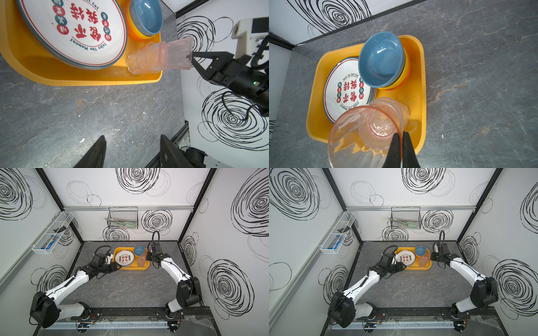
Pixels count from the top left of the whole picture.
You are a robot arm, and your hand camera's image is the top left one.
[INFO] front-most of the spot at (42, 93), the spot at (181, 139): spot at (42, 93)
[INFO] the spot at (43, 132) depth from viewpoint (mm): 174
[INFO] the spot at (48, 149) distance from viewpoint (mm): 177
